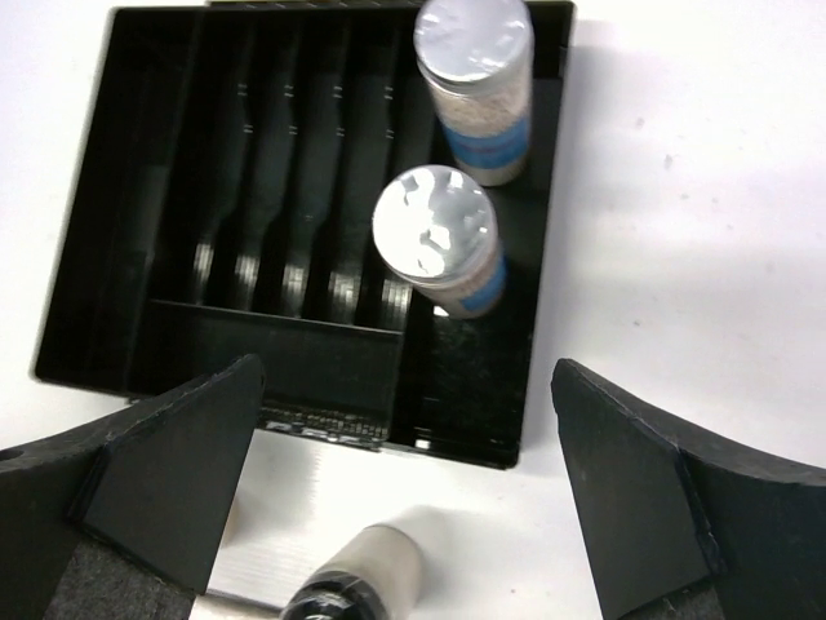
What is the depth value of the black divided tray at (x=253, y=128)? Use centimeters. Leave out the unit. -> 43
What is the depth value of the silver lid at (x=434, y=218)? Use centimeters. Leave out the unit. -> 24
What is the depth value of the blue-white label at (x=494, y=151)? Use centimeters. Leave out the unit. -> 33
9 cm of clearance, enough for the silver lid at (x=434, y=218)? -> yes
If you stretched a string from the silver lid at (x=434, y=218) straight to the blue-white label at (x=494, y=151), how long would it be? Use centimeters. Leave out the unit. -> 11
